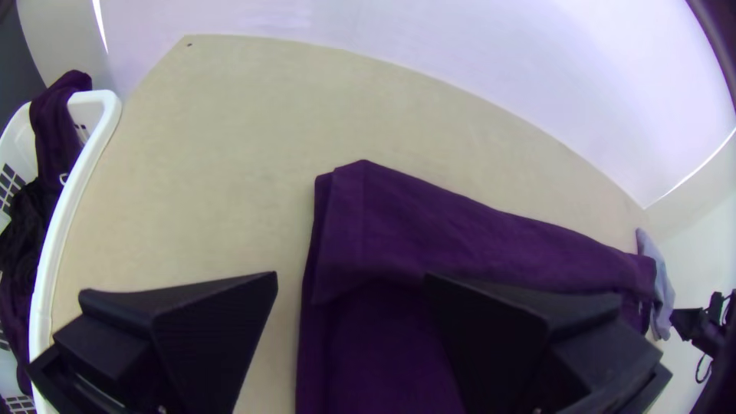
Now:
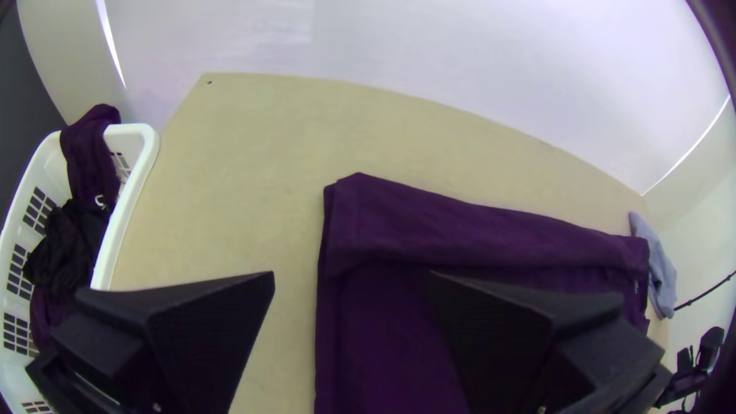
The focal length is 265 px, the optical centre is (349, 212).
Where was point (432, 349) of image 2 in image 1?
[442, 391]
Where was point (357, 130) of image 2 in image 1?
[361, 108]
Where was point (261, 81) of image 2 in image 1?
[250, 45]
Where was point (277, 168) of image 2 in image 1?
[256, 147]
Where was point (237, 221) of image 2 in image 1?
[198, 215]
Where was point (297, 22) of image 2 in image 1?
out of view
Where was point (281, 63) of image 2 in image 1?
[277, 32]
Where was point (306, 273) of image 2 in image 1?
[285, 292]
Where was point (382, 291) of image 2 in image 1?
[385, 322]
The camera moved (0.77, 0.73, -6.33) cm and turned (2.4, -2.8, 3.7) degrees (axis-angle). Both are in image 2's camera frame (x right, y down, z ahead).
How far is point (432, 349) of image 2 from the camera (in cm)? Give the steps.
Same point in image 1: (442, 391)
Lens distortion: too large to triangulate
Depth by eye: about 19.8 cm
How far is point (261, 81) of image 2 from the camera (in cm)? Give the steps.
Same point in image 1: (250, 45)
Lens distortion: too large to triangulate
Depth by eye: about 33.0 cm
